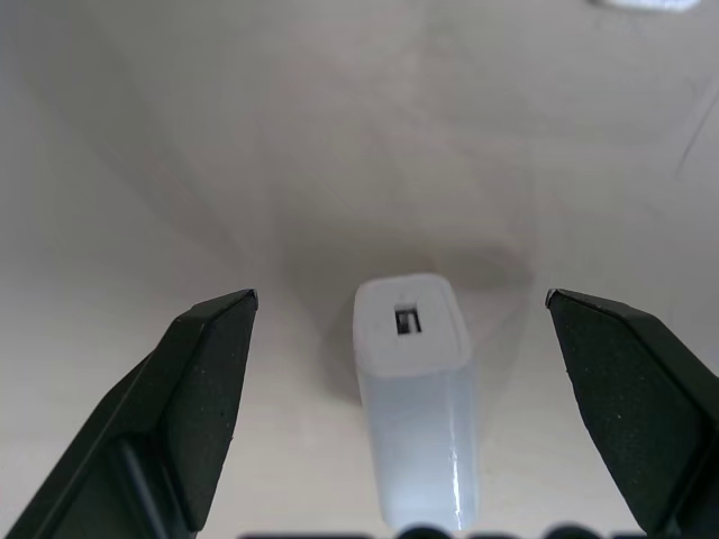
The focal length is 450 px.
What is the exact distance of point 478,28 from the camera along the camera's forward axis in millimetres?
84

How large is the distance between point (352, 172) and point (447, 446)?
6.2 cm

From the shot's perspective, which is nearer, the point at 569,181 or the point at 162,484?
the point at 162,484

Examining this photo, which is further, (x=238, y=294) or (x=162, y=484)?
(x=238, y=294)

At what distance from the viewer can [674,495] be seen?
2.51 inches

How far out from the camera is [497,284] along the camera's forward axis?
0.108 metres

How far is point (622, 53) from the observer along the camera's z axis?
86mm

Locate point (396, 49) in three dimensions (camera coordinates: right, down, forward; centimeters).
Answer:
(0.7, -4.3, 8.5)

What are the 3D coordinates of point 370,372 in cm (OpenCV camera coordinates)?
(0.2, 2.0, 8.8)

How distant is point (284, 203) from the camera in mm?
100

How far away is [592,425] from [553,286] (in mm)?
35

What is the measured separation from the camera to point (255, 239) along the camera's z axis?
10.3 cm

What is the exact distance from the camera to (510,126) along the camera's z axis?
92 mm

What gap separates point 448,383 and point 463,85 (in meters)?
0.060

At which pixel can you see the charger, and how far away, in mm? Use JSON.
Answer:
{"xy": [413, 387], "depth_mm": 88}

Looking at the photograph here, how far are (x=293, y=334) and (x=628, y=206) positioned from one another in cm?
8.5

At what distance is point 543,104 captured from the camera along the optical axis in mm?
90
